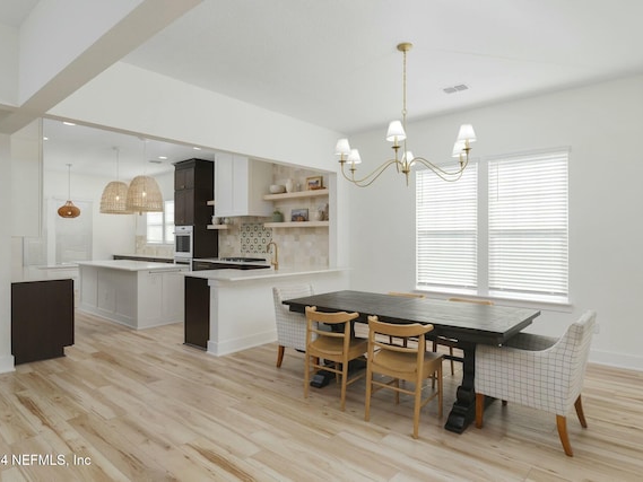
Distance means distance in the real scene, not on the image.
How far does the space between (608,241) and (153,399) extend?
4.45m

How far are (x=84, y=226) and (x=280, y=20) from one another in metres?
8.74

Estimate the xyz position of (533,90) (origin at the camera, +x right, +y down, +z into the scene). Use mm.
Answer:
(2234, -1580, 4132)

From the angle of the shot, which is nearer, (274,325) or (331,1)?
(331,1)

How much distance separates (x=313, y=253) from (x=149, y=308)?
2.53 metres

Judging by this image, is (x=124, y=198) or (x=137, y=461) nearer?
(x=137, y=461)

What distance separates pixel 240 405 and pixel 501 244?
3331 millimetres

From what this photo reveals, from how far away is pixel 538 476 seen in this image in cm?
213

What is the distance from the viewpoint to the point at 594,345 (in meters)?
4.03

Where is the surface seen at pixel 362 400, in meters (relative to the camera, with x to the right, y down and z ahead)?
(0.33, 1.29, 3.20)

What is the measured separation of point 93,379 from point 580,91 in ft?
18.0

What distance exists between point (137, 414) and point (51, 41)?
2.49m

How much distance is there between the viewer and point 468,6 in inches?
103

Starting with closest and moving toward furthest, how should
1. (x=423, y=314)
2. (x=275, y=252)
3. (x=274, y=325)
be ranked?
(x=423, y=314), (x=274, y=325), (x=275, y=252)

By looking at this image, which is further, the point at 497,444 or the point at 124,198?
the point at 124,198

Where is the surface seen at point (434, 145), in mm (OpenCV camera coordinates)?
(1444, -1227, 5040)

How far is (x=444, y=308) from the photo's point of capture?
10.8 ft

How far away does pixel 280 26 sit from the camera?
2.89m

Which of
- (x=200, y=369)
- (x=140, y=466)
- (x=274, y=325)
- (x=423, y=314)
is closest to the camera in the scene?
(x=140, y=466)

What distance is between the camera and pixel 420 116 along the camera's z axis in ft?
16.4

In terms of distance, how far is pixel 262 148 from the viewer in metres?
4.62

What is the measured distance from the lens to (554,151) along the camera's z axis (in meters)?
4.19

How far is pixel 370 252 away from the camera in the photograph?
5.66 m
